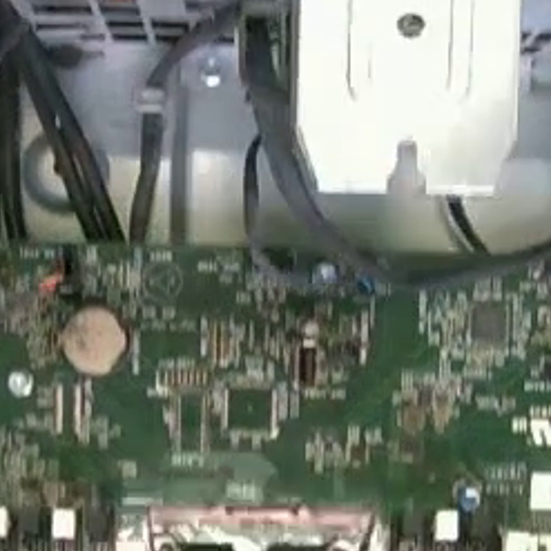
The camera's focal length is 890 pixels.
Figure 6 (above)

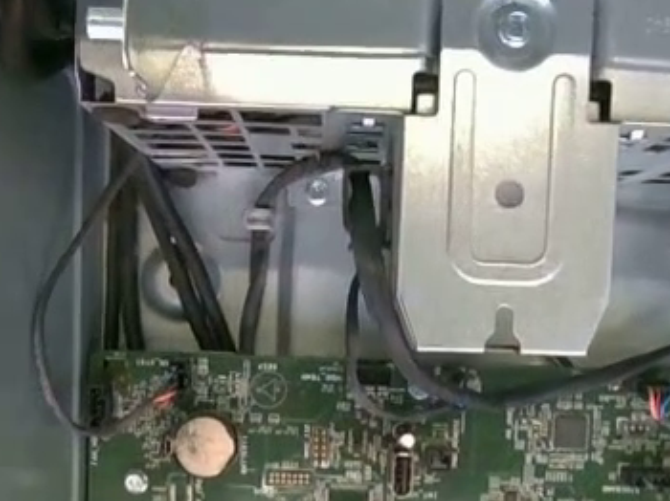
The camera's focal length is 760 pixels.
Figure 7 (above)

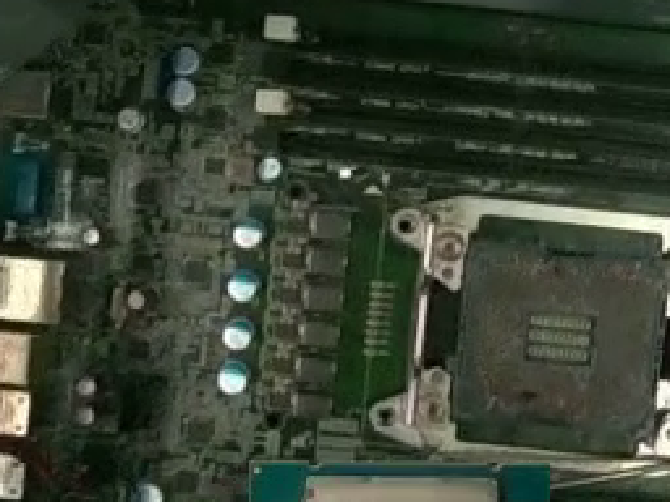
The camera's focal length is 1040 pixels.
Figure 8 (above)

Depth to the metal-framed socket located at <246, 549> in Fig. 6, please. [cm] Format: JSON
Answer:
{"estimate_cm": 27.7}
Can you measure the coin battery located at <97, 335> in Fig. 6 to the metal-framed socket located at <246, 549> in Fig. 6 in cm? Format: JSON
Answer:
{"estimate_cm": 8.1}
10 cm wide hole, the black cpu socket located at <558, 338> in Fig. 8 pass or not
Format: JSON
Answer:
{"estimate": true}
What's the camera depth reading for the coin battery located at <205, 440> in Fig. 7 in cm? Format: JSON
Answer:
{"estimate_cm": 25.2}
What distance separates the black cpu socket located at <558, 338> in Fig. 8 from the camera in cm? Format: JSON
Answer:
{"estimate_cm": 29.7}
